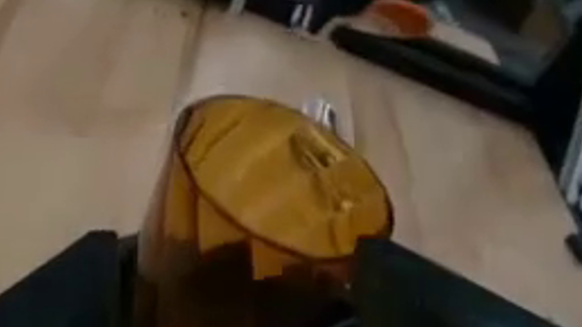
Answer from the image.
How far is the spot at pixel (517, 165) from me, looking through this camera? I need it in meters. That's 0.688 meters.
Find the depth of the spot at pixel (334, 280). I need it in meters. Around 0.274 meters.
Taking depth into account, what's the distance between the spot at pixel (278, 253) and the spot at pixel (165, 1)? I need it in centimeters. roughly 43.1 centimeters
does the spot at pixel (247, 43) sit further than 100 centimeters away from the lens Nope.
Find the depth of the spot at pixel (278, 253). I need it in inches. About 9.9 inches from the camera.
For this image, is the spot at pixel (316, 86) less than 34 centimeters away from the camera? Nope.
